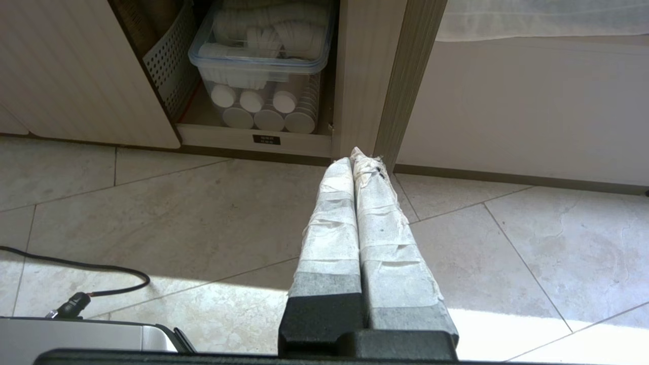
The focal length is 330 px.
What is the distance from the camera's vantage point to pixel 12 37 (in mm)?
628

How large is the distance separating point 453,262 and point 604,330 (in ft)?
1.087

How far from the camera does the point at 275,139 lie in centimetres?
83.9

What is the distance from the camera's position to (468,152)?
82.3 centimetres

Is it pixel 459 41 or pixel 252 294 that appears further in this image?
pixel 252 294

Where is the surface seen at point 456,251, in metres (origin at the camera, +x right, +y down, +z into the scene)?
(0.312, 0.159, 0.794)

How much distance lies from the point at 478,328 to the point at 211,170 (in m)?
0.759

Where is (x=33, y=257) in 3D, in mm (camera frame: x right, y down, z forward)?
(-677, 165, 745)

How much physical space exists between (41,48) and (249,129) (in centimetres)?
43.5

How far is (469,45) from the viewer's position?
1.953 feet

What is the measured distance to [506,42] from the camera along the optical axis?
58.4 centimetres

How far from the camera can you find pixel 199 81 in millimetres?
994

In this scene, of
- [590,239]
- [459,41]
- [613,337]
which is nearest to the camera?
[459,41]

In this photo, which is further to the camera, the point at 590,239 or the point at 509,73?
the point at 590,239

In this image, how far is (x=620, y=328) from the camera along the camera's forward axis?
0.704 m

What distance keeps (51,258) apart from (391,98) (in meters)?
0.841

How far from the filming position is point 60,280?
718mm

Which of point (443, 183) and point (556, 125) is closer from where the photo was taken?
point (556, 125)

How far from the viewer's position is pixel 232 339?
663 mm

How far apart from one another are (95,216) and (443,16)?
2.949 ft

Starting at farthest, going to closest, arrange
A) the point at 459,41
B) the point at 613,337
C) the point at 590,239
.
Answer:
1. the point at 590,239
2. the point at 613,337
3. the point at 459,41

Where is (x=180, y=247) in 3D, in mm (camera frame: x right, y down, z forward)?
(-347, 145, 771)

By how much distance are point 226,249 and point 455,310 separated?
1.756 ft
